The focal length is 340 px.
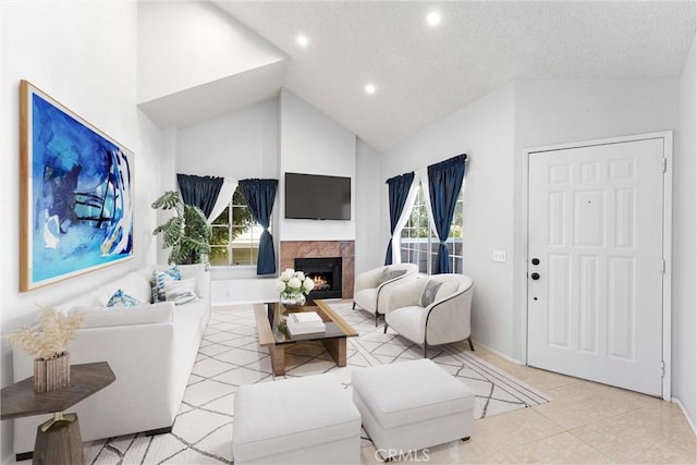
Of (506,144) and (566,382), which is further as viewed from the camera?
(506,144)

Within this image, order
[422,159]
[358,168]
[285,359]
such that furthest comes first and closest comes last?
1. [358,168]
2. [422,159]
3. [285,359]

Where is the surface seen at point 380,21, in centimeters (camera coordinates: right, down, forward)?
(33, -220, 349)

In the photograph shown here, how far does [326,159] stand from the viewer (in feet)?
20.0

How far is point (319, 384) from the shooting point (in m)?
2.01

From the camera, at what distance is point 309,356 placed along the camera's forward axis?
11.2 feet

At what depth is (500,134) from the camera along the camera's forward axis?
3.52 meters

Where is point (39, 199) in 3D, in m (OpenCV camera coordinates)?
(-2.03, -0.21, 2.20)

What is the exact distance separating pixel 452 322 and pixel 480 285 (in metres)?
0.67

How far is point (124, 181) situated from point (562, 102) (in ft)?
14.8

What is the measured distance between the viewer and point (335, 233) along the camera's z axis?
6.18 m

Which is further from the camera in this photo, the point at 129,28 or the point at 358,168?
the point at 358,168

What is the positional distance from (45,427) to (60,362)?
0.30 meters

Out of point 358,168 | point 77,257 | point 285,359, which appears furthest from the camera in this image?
point 358,168

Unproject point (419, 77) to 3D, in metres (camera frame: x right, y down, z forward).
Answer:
(0.85, -1.85, 4.02)

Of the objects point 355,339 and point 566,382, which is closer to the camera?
point 566,382

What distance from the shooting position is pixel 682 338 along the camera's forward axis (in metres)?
2.46

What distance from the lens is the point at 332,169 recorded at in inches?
242

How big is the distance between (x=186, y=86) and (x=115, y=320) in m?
3.44

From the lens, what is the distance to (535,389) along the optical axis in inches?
109

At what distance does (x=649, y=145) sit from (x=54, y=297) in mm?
4677

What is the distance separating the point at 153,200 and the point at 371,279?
11.4ft

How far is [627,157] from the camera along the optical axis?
9.07 ft
